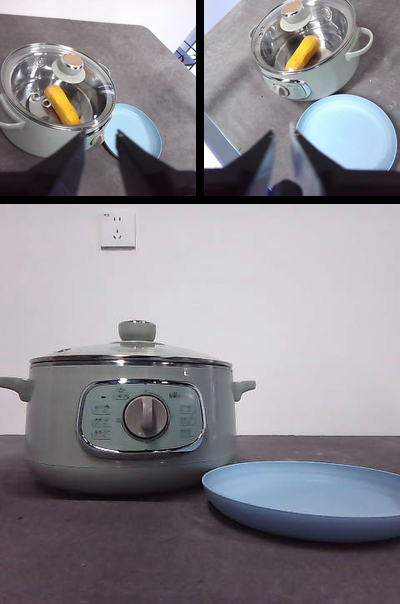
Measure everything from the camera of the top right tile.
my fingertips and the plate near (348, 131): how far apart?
0.301 meters
